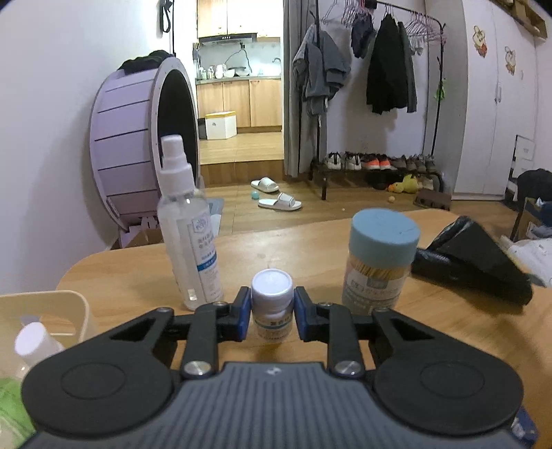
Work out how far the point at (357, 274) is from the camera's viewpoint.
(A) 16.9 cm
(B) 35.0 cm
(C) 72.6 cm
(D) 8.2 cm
A
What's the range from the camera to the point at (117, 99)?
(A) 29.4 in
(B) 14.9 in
A
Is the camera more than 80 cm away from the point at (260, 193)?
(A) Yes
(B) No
A
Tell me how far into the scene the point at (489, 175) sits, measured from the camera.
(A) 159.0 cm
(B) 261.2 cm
A
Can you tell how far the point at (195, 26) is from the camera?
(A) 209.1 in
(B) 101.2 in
B
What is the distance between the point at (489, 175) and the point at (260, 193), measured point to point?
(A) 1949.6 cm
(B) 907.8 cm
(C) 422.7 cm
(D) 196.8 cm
D
